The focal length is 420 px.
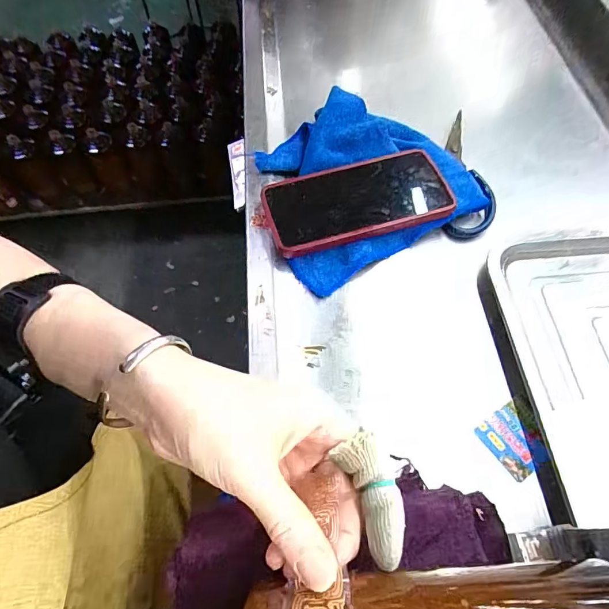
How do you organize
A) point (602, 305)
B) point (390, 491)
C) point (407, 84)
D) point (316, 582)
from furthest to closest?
point (407, 84)
point (602, 305)
point (390, 491)
point (316, 582)

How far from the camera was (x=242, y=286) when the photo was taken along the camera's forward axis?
1284mm

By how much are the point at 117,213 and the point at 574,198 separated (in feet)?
3.632

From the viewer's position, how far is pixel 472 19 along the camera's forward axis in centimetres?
95.3

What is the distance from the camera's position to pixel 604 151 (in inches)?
18.27

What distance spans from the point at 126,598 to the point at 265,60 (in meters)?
0.728

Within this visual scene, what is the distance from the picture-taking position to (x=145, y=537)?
0.327 m

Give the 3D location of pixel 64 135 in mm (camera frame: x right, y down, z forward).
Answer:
(-614, -432, 1079)

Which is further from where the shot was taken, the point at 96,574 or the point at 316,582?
the point at 96,574

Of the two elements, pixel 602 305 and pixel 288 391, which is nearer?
pixel 288 391

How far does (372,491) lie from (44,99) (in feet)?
4.392

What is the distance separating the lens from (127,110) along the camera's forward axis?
1.090 meters

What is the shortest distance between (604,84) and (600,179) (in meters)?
0.185

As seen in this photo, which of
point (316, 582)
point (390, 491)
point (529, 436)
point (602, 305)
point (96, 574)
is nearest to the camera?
point (316, 582)

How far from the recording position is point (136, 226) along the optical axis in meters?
1.213

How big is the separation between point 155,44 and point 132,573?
133.8 cm

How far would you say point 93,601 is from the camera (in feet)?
0.888

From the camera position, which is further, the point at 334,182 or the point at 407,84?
the point at 407,84

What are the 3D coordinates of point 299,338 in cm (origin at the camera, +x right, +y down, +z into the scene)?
(-0.4, 2.7, 34.2)

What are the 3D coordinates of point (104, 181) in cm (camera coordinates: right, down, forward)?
(-56.5, -34.9, 119.0)

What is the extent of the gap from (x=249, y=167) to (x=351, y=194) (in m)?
0.108

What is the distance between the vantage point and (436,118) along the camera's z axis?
1.233m

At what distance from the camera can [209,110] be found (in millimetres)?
1092
